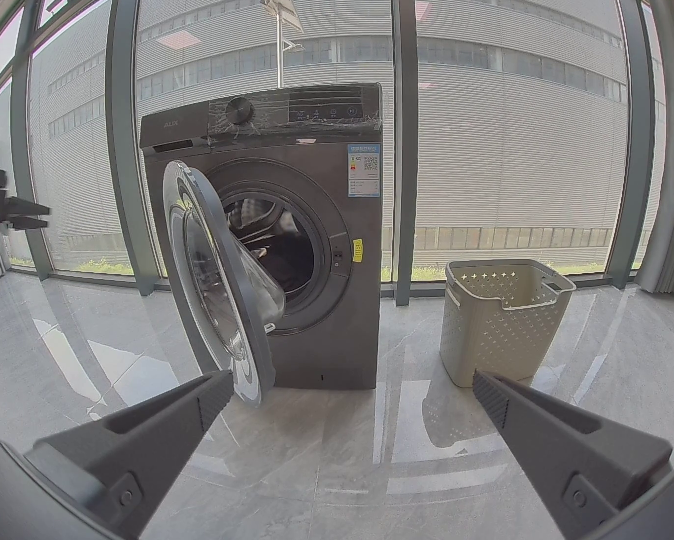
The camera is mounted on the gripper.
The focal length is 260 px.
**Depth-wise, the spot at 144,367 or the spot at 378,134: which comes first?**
The spot at 378,134

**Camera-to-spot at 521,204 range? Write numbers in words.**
One hundred six centimetres

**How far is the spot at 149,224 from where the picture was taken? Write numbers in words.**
One hundred thirty-one centimetres

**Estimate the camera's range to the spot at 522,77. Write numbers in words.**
Eighty centimetres

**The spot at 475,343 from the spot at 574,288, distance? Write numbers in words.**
Thirty-five centimetres

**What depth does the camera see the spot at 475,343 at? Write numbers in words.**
Sixty-six centimetres

